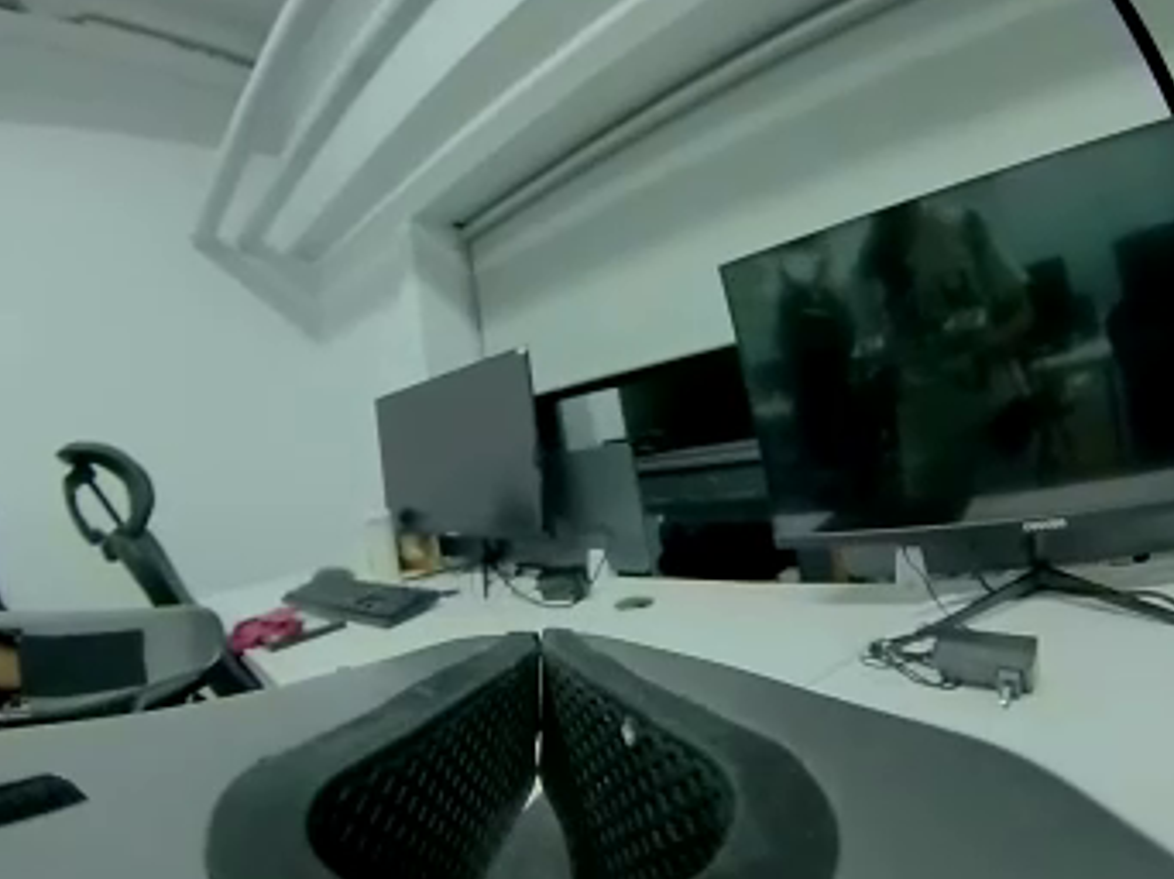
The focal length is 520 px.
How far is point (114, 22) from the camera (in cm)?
166.0
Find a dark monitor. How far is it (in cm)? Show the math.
Pixel: (458, 441)
Opposite edges: (453, 372), (466, 533)
Apparent size = √((466 − 453)² + (533 − 372)²) = 162 px
Actual size ≈ 34.3 cm
Distance = focal length × actual size / apparent size = 520 × 34.3 / 162 = 110.1 cm
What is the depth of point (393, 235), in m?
1.603
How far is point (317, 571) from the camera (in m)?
1.221
